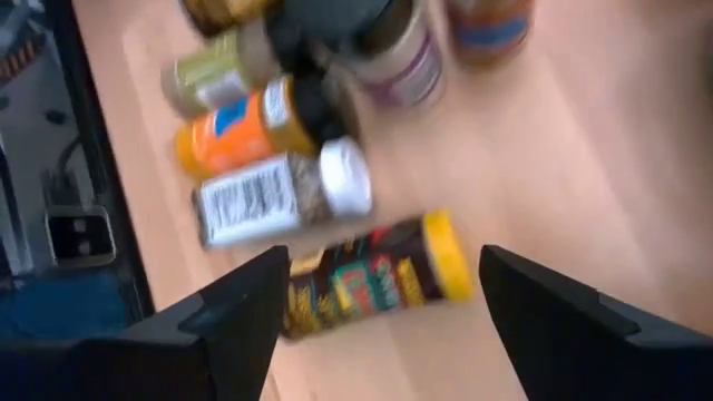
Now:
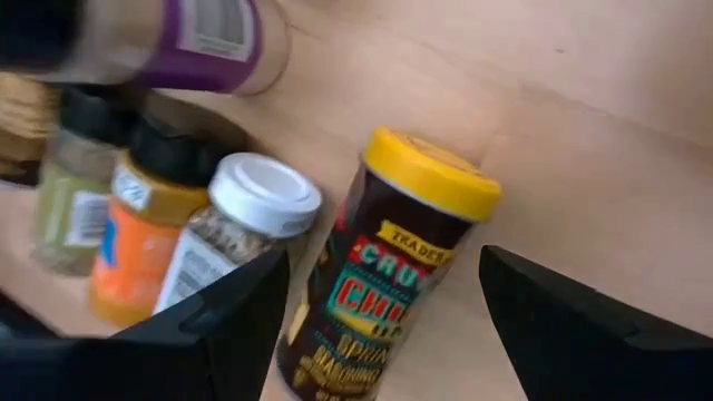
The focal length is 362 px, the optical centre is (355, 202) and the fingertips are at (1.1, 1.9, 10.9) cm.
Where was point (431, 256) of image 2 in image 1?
[413, 296]
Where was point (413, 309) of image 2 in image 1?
[377, 313]
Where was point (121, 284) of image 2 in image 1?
[211, 150]
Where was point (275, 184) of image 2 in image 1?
[358, 179]
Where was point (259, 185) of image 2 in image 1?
[351, 172]
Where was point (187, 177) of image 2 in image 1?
[314, 132]
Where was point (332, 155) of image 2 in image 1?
[398, 190]
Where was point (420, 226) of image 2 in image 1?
[422, 278]
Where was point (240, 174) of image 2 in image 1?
[346, 157]
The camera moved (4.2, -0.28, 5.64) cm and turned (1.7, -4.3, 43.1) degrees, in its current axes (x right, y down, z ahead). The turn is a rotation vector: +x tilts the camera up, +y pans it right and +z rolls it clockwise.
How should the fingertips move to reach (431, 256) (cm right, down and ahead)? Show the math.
In image 1: (413, 296)
Lens distortion: small
Without the rotation = (413, 296) rotated by (-1.7, 4.3, -43.1) degrees = (493, 232)
Disparity in x = 493 - 431 = 62 px
Pixels from centre = 493 - 355 = 138 px
Depth = (focal length * move right - pixels from centre * move ahead) / disparity = (362 * 4.2 - 138 * 5.64) / 62 = (1520.4 - 778.32) / 62 = 742.08 / 62 = 12.0 cm
Right of the camera = (x - centre x) * depth / focal length = (431 - 355) * 12.0 / 362 = 2.5 cm
Down from the camera = (y - centre y) * depth / focal length = (256 - 202) * 12.0 / 362 = 1.8 cm
From the fingertips = (right, down, depth) - fingertips = (2.5, 1.8, 12.0) - (1.1, 1.9, 10.9) = (1.4, -0.1, 1.1) cm
Between the fingers? maybe
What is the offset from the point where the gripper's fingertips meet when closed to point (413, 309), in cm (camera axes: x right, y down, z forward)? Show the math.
In image 1: (377, 313)
Lens distortion: small
Without the rotation = (377, 313) rotated by (-1.7, 4.3, -43.1) degrees = (478, 270)
Disparity in x = 478 - 413 = 65 px
Pixels from centre = 478 - 355 = 123 px
Depth = (focal length * move right - pixels from centre * move ahead) / disparity = (362 * 4.2 - 123 * 5.64) / 65 = (1520.4 - 693.72) / 65 = 826.68 / 65 = 12.7 cm
Right of the camera = (x - centre x) * depth / focal length = (413 - 355) * 12.7 / 362 = 2.0 cm
Down from the camera = (y - centre y) * depth / focal length = (309 - 202) * 12.7 / 362 = 3.8 cm
From the fingertips = (right, down, depth) - fingertips = (2.0, 3.8, 12.7) - (1.1, 1.9, 10.9) = (0.9, 1.9, 1.8) cm
Between the fingers? no
